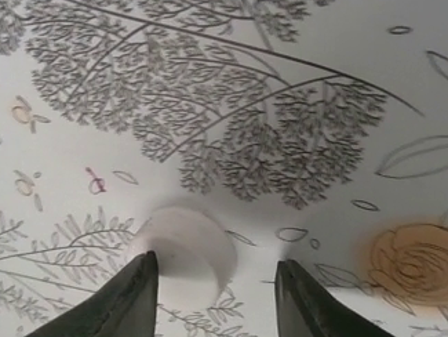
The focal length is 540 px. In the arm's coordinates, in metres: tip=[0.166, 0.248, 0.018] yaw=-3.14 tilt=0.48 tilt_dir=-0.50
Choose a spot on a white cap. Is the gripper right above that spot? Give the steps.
White cap: at (189, 245)
Where the gripper would land: (217, 265)
Error right in the image ~ -0.008 m
Error up in the image ~ 0.005 m
Image right, in the arm's axes = (cos(yaw), sin(yaw)) = (cos(-3.14), sin(-3.14)) = (-1.000, -0.002)
Image up, in the arm's axes = (-sin(yaw), cos(yaw)) = (0.002, -1.000)
Move = error right * image right + error up * image up = -0.008 * (-1.000, -0.002) + 0.005 * (0.002, -1.000) = (0.008, -0.005) m
New position = tip + move = (0.166, 0.248) + (0.008, -0.005) = (0.174, 0.243) m
Length of the move = sqrt(0.008**2 + (-0.005)**2) = 0.009 m
Lined up (within 0.02 m)? 0.009 < 0.02, so yes
